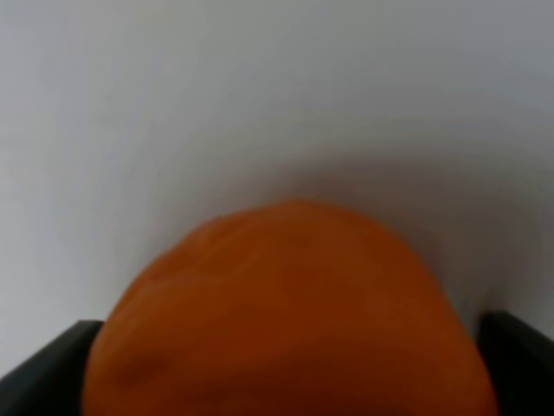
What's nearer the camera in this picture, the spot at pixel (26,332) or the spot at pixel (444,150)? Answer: the spot at pixel (444,150)
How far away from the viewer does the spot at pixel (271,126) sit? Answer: 4.5 inches
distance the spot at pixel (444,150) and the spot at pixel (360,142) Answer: 0.7 inches
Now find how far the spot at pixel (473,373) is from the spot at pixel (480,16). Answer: 2.6 inches
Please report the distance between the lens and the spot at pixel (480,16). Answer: 3.9 inches
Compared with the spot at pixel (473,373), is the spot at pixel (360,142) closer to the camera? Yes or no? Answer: no
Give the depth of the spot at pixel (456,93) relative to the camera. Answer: 4.2 inches
